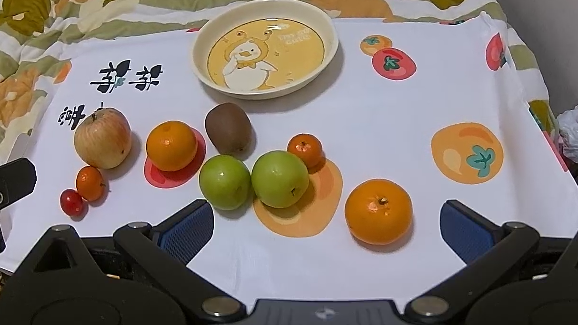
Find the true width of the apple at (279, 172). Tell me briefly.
Looks like 5.4 centimetres.
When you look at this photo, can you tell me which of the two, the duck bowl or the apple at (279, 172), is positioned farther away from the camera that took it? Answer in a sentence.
I'd go with the duck bowl.
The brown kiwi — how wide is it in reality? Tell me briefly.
About 4.9 centimetres across.
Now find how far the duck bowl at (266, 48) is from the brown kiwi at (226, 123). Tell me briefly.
approx 15.7 centimetres
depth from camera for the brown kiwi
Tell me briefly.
Depth: 37.3 centimetres.
